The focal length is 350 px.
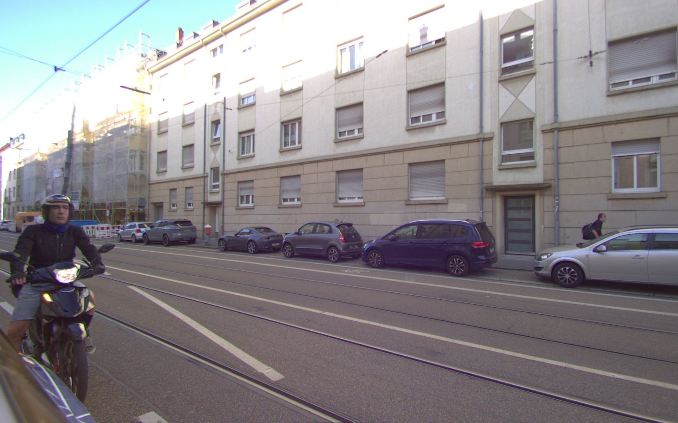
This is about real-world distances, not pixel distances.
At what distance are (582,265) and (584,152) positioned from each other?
4.90m

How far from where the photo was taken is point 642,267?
7.81m

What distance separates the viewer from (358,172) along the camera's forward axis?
17.5m

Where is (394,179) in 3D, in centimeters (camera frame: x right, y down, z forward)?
(277, -139, 1610)

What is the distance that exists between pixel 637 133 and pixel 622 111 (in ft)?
2.60

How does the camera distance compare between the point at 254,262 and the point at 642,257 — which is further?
the point at 254,262

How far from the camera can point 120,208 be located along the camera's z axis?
35006mm

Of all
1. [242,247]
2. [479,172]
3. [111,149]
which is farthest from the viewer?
[111,149]

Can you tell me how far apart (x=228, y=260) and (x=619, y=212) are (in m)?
13.5

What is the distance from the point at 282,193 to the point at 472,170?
36.2 feet

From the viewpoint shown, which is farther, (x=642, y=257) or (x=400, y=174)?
(x=400, y=174)

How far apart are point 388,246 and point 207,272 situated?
223 inches

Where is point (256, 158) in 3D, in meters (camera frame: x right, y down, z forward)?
(-4.85, -3.20, 22.20)

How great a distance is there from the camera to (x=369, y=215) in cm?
1686

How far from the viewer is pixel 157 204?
30910mm

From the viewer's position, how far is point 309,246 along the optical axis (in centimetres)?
1415

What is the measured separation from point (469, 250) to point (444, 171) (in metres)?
5.48

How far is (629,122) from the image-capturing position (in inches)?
433

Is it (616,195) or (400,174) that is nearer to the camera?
(616,195)

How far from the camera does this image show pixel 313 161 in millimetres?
19052

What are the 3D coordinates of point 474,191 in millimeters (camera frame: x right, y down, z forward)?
(5541, -722, 13855)

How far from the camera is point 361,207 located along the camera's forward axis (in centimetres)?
1720

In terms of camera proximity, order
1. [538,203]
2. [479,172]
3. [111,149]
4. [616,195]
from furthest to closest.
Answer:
[111,149] > [479,172] > [538,203] > [616,195]
